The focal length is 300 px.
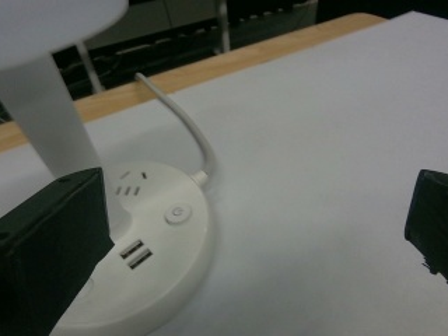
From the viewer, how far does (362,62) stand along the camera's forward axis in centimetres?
35.9

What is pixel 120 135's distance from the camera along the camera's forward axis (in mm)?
296

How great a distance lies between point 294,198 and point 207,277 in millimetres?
85

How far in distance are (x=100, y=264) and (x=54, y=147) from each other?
0.069 metres

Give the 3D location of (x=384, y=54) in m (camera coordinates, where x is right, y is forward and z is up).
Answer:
(0.196, 0.366, 0.138)

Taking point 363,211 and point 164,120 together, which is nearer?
point 363,211

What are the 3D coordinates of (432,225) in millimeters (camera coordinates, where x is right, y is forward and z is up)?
(54, 77, -15)

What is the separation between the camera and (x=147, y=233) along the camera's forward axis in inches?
6.87

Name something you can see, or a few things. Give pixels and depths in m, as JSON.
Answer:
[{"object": "power button", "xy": [178, 215], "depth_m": 0.181}]

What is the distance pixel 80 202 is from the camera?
3.00 inches

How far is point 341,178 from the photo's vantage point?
0.231 metres

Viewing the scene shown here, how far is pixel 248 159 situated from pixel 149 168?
0.085 m

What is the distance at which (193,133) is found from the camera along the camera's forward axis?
0.284 metres

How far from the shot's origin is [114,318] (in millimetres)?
145

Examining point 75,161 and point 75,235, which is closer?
point 75,235

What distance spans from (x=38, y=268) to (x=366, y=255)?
0.582 feet

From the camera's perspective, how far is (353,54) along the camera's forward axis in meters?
0.372

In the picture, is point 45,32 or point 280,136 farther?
point 280,136
